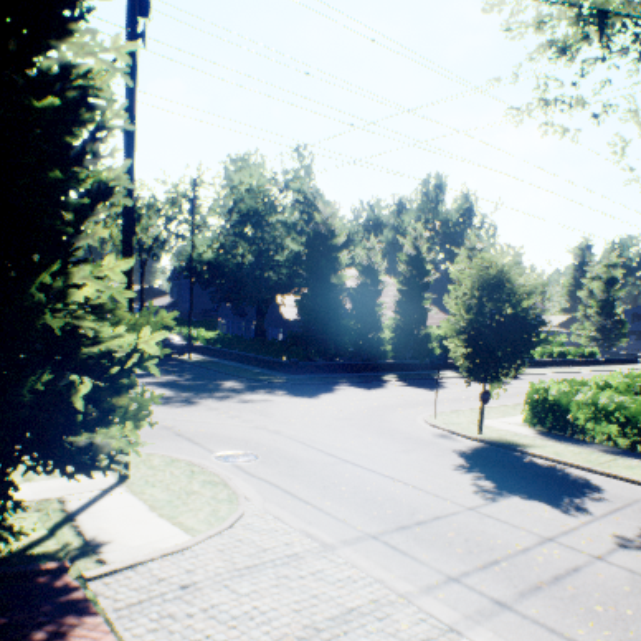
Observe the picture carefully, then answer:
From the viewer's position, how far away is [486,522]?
9.71 m

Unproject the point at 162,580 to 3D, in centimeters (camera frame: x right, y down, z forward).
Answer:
(-218, 366, 726)

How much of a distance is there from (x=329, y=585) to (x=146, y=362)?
4.04 metres

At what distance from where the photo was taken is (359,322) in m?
36.3

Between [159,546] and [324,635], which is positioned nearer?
[324,635]

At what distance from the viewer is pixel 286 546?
27.6 ft

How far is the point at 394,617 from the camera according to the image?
21.0ft

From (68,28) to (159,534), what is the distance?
7.52 m

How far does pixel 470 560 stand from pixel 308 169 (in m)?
32.2

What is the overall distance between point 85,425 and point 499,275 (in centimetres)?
1329

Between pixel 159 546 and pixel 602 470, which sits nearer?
pixel 159 546

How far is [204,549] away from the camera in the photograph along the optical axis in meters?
8.21

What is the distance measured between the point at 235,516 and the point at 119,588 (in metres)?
2.69

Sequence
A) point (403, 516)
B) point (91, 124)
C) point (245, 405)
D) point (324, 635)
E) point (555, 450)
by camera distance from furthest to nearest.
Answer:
point (245, 405)
point (555, 450)
point (403, 516)
point (91, 124)
point (324, 635)

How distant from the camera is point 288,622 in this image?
6238 mm

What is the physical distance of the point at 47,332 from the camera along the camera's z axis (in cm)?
776

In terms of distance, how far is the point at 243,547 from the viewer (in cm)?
831

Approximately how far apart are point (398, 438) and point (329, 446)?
271 centimetres

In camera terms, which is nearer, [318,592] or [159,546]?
[318,592]

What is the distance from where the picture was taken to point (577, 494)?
11625mm

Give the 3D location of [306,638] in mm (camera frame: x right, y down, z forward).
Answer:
(-159, 3753, 5904)

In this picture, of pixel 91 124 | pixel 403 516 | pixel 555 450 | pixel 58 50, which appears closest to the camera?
pixel 58 50

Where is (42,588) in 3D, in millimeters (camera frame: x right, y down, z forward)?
(-3604, 3538, 6929)
